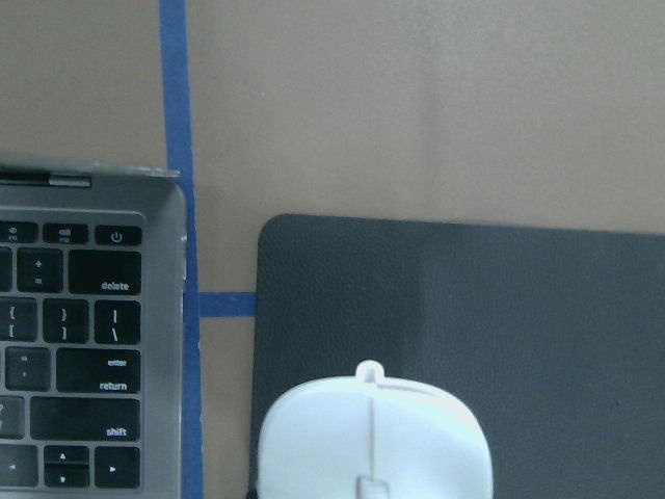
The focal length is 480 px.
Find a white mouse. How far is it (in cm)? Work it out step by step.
Position in the image: (370, 436)
Edges: (262, 429), (480, 429)
Size in the image = 480 − 262 = 218 px
Actual size ≈ 6.8 cm
Distance from the camera = focal length × actual size / size in the image = 480 × 6.8 / 218 = 15.0 cm
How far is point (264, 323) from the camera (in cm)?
18.8
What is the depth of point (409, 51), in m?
0.18
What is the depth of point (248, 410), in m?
0.19
